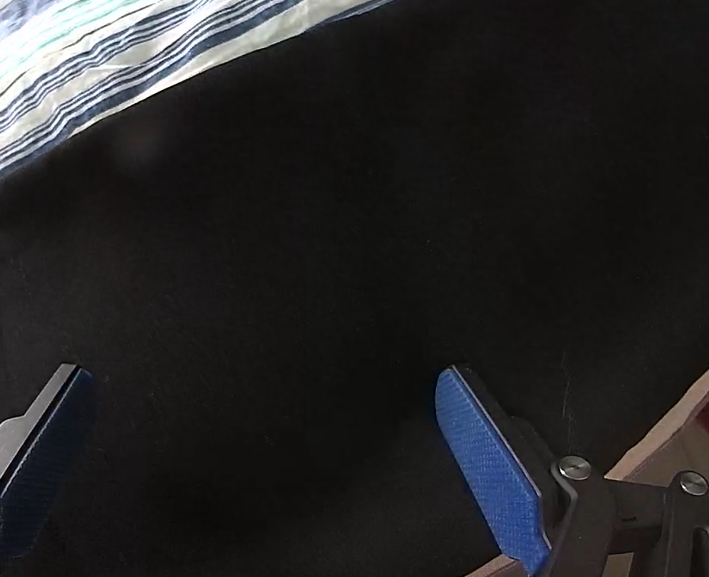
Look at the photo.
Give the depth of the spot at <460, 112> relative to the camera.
155 mm.
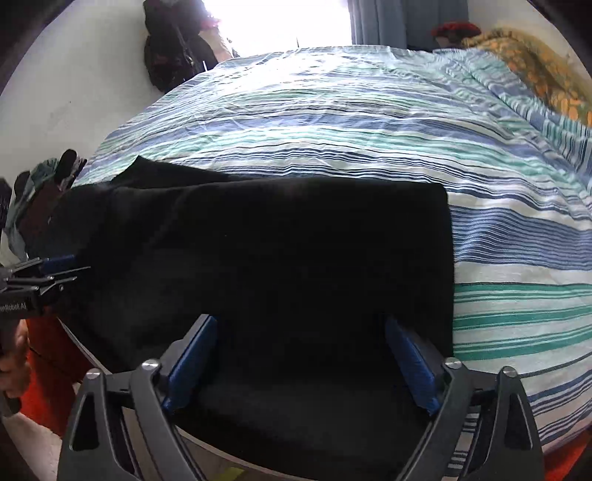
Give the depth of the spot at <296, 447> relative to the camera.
72 mm.
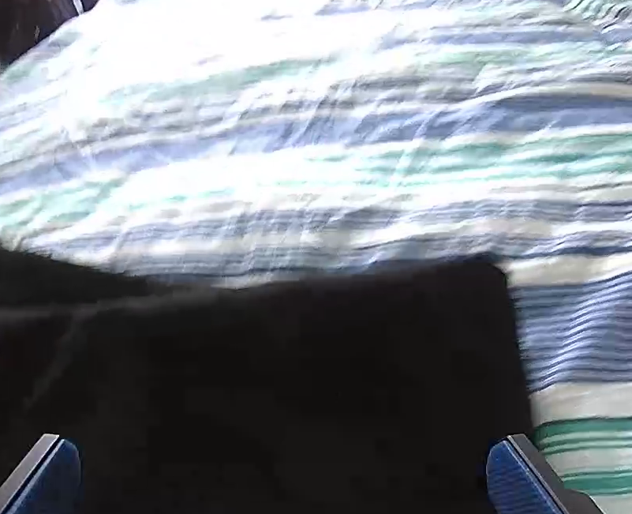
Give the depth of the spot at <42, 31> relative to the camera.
1933 mm.
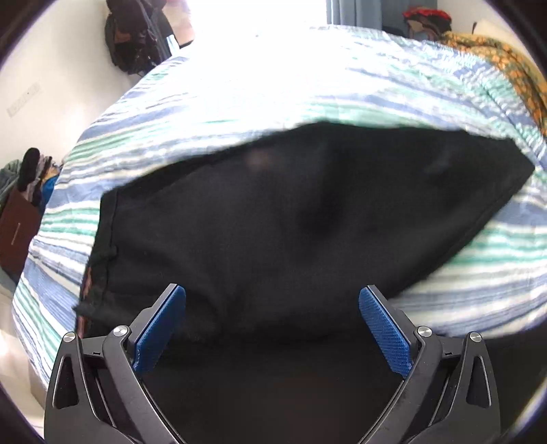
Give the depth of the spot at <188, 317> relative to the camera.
129 mm.
